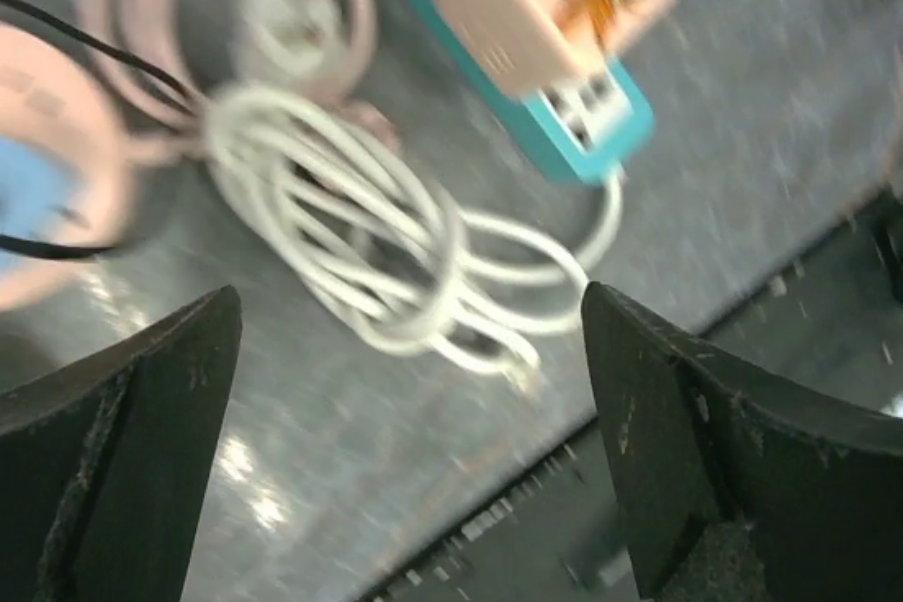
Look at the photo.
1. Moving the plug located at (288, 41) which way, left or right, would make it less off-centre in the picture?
Right.
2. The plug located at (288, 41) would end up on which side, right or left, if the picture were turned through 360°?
Left.
